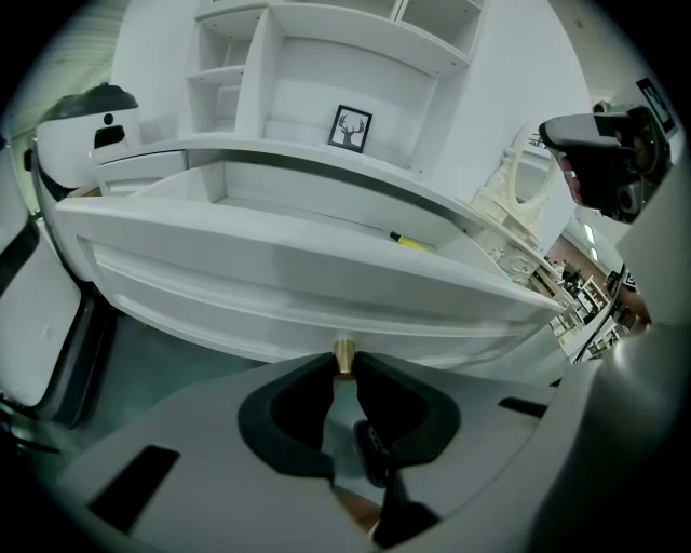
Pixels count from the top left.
Operator: depth of the brass knob at <343, 352>
A: 10.4 cm B: 23.7 cm C: 15.7 cm
Robot: A
Operator: Nearer to camera: the point at <461, 252>, or the point at <490, 193>?
A: the point at <461, 252> B: the point at <490, 193>
Robot: A
Operator: Please give distance of the brass knob at <343, 352> from the point at <281, 345>.
A: 2.7 cm B: 4.9 cm
Robot: B
Operator: Estimate depth: the point at <249, 147>.
A: 19.0 cm B: 29.2 cm
Robot: A
